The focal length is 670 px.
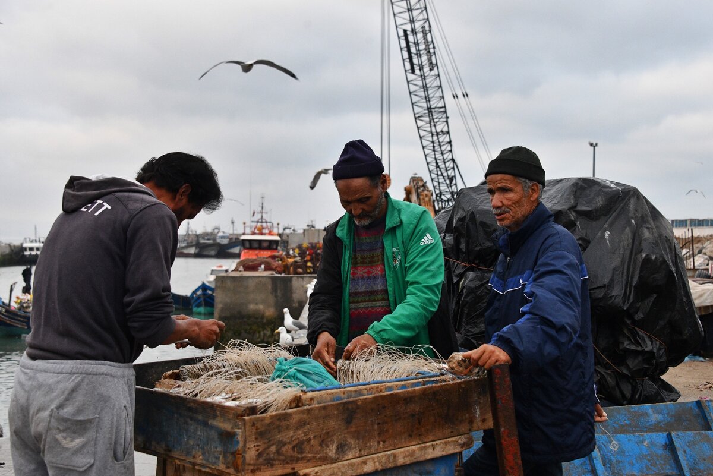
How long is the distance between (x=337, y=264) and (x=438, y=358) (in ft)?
2.45

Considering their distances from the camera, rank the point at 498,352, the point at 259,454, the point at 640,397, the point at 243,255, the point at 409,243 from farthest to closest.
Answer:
the point at 243,255
the point at 640,397
the point at 409,243
the point at 498,352
the point at 259,454

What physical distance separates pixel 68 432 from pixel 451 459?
132 centimetres

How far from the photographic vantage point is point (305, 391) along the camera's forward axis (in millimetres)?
2273

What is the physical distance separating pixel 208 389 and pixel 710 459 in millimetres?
3241

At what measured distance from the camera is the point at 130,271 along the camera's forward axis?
2.23 metres

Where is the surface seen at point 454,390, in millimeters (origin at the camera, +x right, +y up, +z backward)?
(359, -560, -2459)

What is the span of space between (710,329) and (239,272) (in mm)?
15079

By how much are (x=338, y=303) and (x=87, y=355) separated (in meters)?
1.63

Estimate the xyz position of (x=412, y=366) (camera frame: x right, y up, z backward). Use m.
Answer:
(0.23, -0.53, -2.74)

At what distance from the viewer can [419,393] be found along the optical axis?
2.35 meters

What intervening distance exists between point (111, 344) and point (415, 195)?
37.1 ft

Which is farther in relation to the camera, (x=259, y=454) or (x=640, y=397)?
(x=640, y=397)

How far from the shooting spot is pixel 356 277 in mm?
3562

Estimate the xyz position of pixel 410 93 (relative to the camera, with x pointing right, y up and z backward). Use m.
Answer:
(3.92, 10.46, -48.34)

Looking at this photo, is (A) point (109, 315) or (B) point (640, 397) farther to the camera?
(B) point (640, 397)

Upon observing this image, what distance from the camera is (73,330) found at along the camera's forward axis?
2.21m

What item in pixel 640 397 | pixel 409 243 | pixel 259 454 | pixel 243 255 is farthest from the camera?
pixel 243 255

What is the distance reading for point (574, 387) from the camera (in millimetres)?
2662

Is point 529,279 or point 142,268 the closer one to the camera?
point 142,268

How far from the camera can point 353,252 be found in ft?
11.8

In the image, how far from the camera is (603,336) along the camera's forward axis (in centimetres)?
479

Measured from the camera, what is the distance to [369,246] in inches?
140
